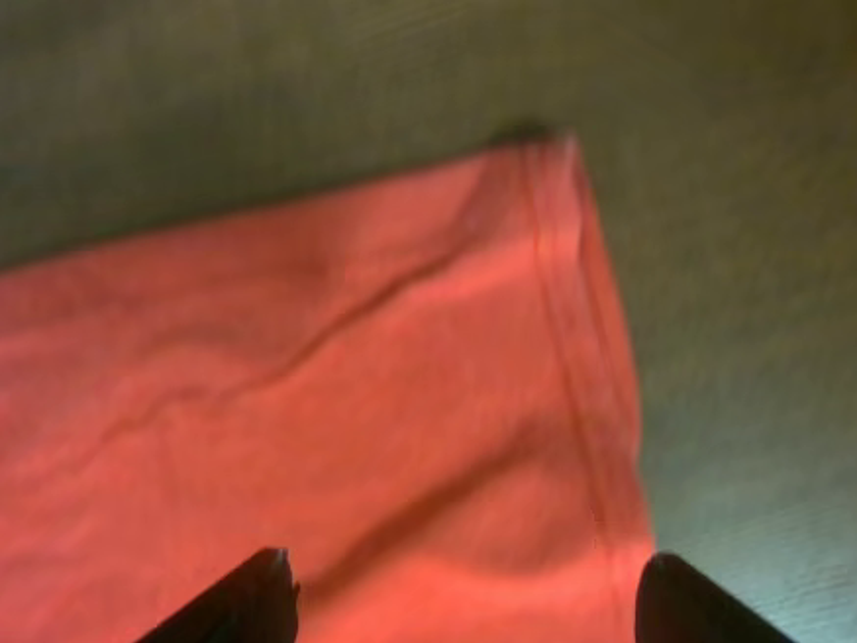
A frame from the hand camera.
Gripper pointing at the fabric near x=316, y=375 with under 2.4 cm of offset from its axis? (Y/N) N
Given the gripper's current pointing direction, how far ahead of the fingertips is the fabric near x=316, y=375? approximately 11.5 cm
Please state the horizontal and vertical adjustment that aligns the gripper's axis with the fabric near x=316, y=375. left by 4.9 cm, down by 2.3 cm
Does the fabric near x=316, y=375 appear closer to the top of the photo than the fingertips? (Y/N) Y
